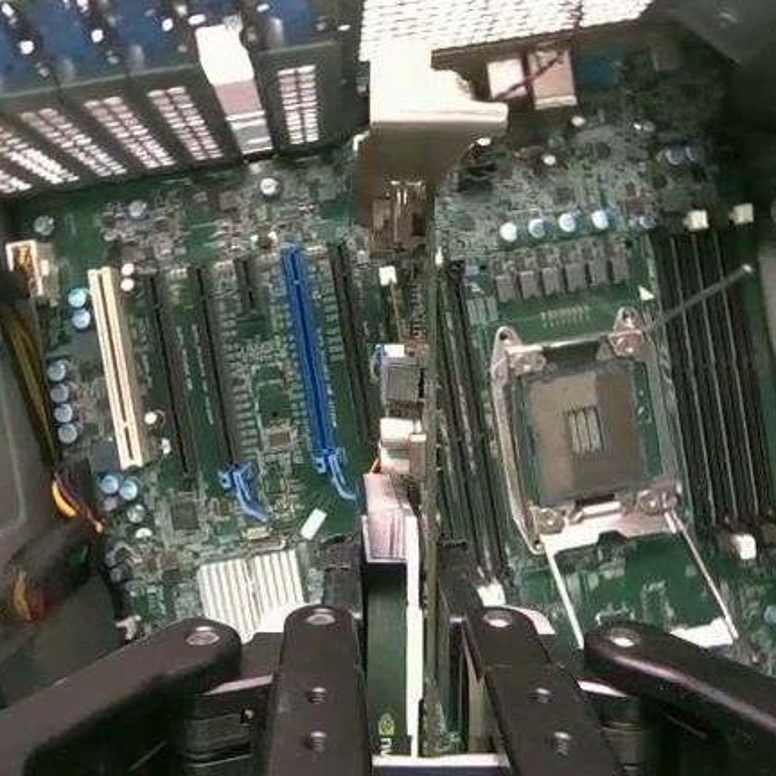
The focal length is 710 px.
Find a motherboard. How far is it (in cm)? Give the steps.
Position in the image: (248, 361)
Opposite edges: (92, 475), (765, 350)
Size in pixels = √((765 − 92)² + (475 − 350)²) = 685 px
Real size ≈ 30.9 cm
Distance = focal length × real size ÷ size in pixels = 710 × 30.9 ÷ 685 = 32.0 cm
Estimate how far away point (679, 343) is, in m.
0.317
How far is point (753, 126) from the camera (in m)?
0.308
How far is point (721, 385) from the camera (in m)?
0.319
